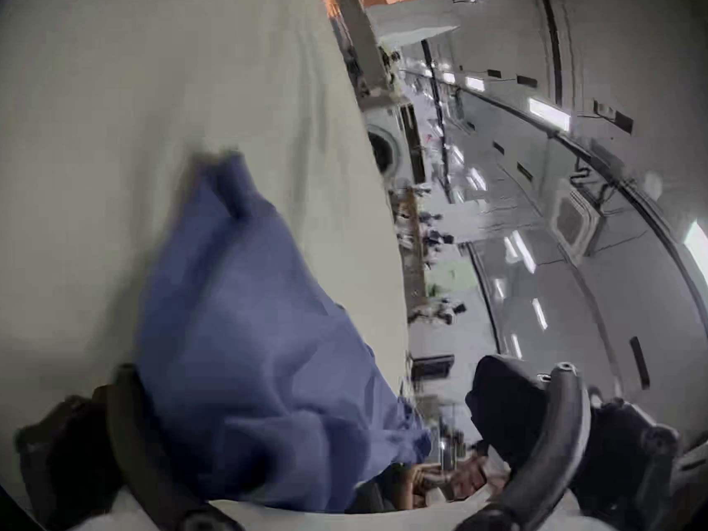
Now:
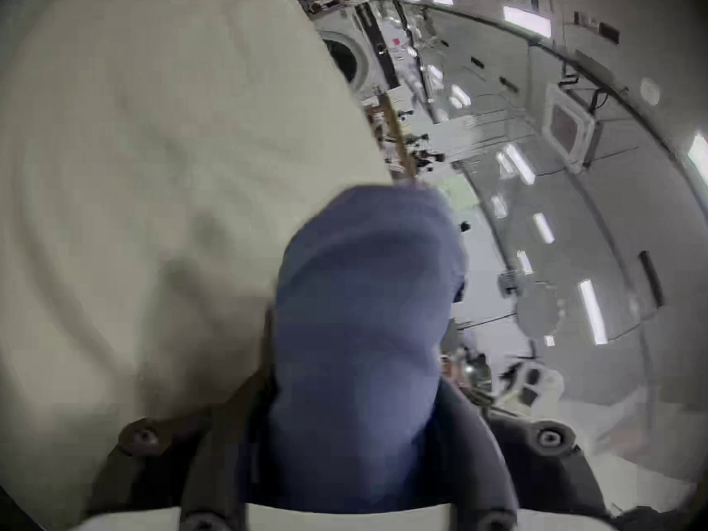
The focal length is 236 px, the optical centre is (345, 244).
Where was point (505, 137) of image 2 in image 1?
[514, 223]
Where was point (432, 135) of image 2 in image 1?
[445, 215]
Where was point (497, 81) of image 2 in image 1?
[514, 168]
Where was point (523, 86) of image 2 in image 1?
[537, 174]
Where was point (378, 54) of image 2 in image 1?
[412, 153]
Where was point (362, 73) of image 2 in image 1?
[395, 166]
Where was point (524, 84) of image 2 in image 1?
[539, 172]
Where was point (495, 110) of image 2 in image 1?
[508, 197]
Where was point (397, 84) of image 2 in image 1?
[423, 179]
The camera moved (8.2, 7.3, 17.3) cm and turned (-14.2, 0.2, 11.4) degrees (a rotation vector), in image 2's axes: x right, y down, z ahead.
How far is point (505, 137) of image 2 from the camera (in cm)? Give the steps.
In image 1: (514, 223)
Lens distortion: too large to triangulate
Estimated depth ~ 576.2 cm
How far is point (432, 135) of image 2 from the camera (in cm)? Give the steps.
In image 1: (445, 215)
Lens distortion: too large to triangulate
Estimated depth ~ 611.0 cm
